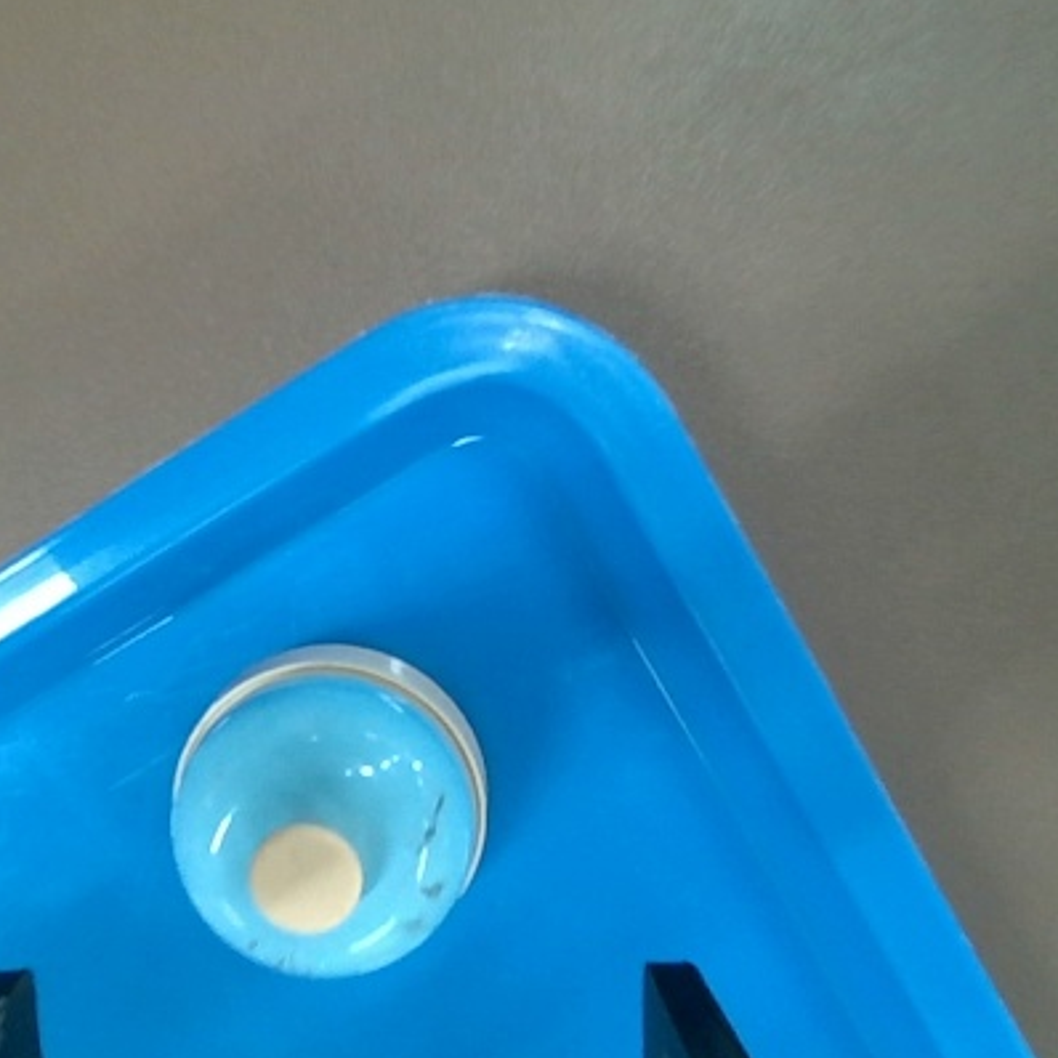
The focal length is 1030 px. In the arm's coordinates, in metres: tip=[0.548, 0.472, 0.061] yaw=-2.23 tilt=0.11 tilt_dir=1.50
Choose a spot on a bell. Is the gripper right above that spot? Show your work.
Bell: pixel (330, 812)
Spot straight below the gripper: (357, 920)
Error right in the picture ≈ -0.004 m
Error up in the picture ≈ 0.020 m
Picture right, in the arm's axes = (cos(yaw), sin(yaw)) = (cos(-2.23), sin(-2.23)) = (-0.612, -0.790)
Picture up, in the arm's axes = (-sin(yaw), cos(yaw)) = (0.790, -0.612)
Move = error right * picture right + error up * picture up = -0.004 * (-0.612, -0.790) + 0.020 * (0.790, -0.612) = (0.018, -0.009) m
Goal = tip + move = (0.548, 0.472) + (0.018, -0.009) = (0.566, 0.463) m
Distance to move = sqrt(0.018^2 + (-0.009)^2) = 0.02012 m
Lined up (within 0.02 m)? 0.02012 >= 0.02, so no
